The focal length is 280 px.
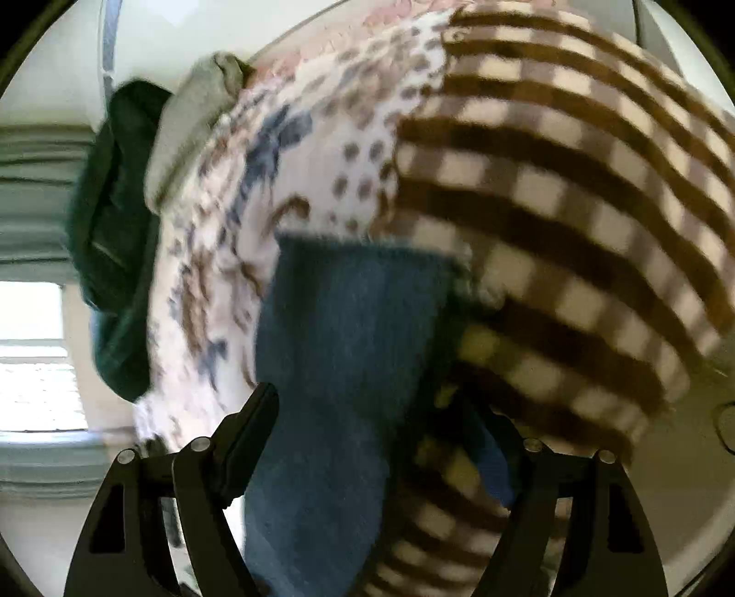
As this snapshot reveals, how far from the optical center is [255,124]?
25.8 centimetres

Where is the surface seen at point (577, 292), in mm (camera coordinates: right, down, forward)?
(76, -7, 81)

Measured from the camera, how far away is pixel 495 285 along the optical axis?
0.329 feet

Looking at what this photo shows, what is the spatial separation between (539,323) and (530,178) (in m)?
0.058

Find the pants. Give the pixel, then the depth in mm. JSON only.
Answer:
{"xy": [348, 348], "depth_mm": 134}

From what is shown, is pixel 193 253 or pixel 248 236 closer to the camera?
pixel 248 236

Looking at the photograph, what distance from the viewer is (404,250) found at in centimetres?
12.0

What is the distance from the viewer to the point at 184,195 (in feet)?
1.412

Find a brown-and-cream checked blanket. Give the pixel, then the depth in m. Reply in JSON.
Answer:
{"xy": [573, 206], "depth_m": 0.080}

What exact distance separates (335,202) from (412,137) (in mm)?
60

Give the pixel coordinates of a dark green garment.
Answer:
[115,220]

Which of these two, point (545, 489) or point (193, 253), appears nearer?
point (545, 489)

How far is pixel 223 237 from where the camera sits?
10.59 inches

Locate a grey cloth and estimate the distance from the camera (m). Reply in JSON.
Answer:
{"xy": [193, 123], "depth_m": 0.389}

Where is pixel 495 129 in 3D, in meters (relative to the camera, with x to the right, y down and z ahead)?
(0.058, -0.081, 0.097)

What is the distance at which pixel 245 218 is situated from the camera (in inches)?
9.28

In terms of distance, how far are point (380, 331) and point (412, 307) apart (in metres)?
0.019

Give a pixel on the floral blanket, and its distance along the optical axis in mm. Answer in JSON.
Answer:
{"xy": [285, 174], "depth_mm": 198}

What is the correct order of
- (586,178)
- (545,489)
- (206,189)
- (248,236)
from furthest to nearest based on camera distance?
(206,189), (248,236), (586,178), (545,489)

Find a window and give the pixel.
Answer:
(32,358)

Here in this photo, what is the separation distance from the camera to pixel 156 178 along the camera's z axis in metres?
0.461

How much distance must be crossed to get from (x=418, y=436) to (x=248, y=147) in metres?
0.316

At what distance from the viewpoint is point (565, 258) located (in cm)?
8.4
